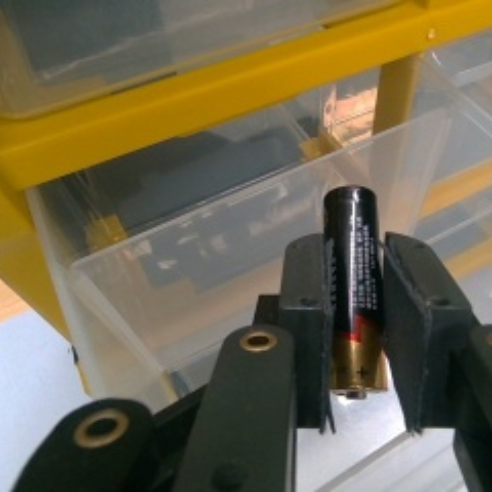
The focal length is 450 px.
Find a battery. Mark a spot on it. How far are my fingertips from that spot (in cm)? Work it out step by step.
Where the fingertips would meet: at (345, 275), depth: about 11.4 cm
Battery: at (351, 230), depth: about 10.3 cm
Forward = object depth - fingertip depth = 10.3 - 11.4 = -1.1 cm
Right of the fingertips: about 0.1 cm
Down from the fingertips: about -1.1 cm
Distance = sqrt(forward^2 + right^2 + down^2) = sqrt((-1.1)^2 + 0.1^2 + (-1.1)^2) = 1.6 cm
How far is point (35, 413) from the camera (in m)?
0.272
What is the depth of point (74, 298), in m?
0.098
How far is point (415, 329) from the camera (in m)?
0.079
